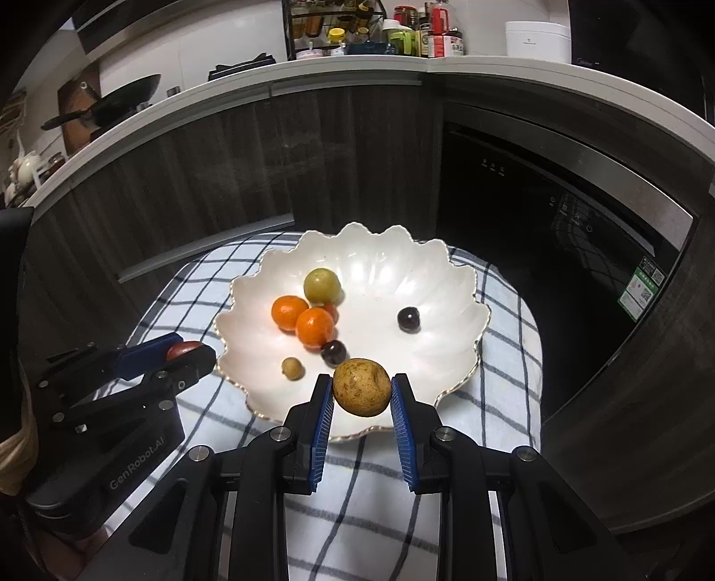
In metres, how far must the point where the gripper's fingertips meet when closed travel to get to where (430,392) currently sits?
0.126

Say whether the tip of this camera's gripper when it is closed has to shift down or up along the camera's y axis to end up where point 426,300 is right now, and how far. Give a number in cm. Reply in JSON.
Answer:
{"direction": "up", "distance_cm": 4.7}

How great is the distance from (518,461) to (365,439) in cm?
19.9

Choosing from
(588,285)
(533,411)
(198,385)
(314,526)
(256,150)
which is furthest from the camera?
(256,150)

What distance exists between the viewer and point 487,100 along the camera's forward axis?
383 millimetres

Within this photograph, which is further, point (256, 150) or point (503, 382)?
point (256, 150)

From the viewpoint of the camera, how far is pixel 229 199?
584mm

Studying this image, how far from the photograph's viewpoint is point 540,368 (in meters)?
0.272

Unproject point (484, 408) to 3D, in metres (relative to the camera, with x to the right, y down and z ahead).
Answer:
(0.122, 0.099, 0.243)

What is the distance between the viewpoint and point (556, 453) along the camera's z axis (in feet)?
1.406

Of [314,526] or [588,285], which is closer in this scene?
[314,526]

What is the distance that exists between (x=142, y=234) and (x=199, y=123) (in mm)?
330

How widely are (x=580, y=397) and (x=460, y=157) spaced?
572 millimetres

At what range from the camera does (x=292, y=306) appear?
309 mm

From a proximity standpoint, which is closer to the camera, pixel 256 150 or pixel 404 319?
pixel 404 319

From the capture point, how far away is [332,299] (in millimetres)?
339

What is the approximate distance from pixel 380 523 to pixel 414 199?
2.484 feet

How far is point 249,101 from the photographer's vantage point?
1.426ft

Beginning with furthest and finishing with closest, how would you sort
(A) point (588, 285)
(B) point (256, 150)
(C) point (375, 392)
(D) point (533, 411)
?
1. (B) point (256, 150)
2. (A) point (588, 285)
3. (D) point (533, 411)
4. (C) point (375, 392)

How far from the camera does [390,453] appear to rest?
22.6 cm

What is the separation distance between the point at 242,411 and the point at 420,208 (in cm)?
71.3

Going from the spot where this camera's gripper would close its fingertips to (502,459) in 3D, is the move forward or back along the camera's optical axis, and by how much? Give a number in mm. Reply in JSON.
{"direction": "back", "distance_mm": 62}

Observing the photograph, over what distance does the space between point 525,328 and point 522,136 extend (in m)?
0.331

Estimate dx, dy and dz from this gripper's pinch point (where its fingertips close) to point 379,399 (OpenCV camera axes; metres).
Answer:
(0.006, 0.001, -0.020)

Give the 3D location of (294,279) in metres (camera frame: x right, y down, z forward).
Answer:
(-0.091, -0.040, 0.365)

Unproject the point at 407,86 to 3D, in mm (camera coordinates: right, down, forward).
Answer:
(111, -536, 499)

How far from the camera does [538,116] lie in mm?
295
